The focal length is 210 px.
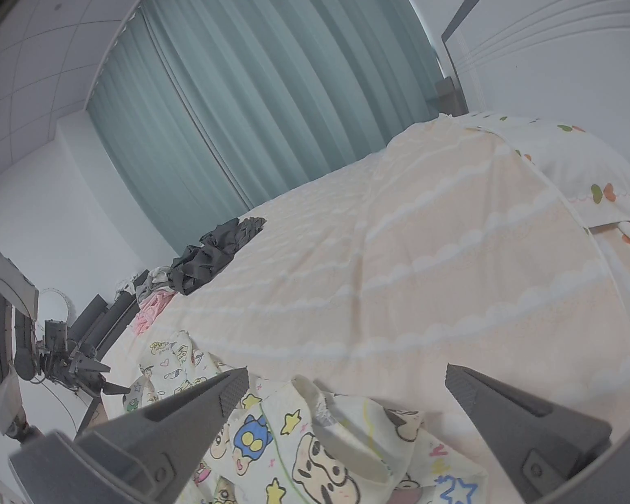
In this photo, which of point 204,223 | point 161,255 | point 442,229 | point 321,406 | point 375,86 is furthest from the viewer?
point 161,255

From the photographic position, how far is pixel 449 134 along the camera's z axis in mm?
273

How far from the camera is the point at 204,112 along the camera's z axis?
1.455 m

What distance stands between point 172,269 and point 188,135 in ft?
4.992

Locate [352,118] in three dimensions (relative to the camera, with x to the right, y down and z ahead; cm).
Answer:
(22.1, -87.5, 123.7)

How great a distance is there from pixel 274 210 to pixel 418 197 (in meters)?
0.930

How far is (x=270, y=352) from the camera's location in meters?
0.258

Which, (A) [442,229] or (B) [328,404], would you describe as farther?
(A) [442,229]

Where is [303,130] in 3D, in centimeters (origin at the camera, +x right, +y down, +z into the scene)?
(-9.4, -84.2, 136.0)

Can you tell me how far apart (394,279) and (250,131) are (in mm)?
1666

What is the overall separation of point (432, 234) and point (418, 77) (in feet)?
4.741

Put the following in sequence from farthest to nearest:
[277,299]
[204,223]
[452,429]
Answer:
1. [204,223]
2. [277,299]
3. [452,429]

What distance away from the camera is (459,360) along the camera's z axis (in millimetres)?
123

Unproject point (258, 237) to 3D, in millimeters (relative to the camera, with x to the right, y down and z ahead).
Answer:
(-213, -54, 795)

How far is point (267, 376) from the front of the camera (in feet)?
0.747

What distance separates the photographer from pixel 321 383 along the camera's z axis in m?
0.182

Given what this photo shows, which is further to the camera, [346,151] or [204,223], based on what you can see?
[204,223]

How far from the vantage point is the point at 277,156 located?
1.527 m

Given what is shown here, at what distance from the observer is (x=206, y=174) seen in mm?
1797

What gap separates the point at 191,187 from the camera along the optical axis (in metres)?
1.924

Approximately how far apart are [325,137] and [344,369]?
1.470 meters

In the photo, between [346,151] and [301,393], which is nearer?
[301,393]

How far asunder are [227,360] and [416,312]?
283 millimetres
